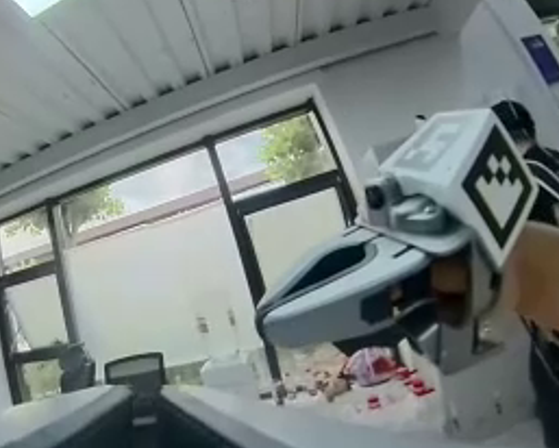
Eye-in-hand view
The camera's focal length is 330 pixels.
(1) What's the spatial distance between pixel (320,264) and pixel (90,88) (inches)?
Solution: 94.5 in
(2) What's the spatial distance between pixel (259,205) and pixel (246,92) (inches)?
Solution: 36.5 in
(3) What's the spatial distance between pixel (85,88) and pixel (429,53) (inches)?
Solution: 110.5 in
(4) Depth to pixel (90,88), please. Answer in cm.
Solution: 196.4 cm
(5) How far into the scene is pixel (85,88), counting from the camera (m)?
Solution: 1.939 m
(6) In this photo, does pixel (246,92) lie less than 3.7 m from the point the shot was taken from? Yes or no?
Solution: Yes
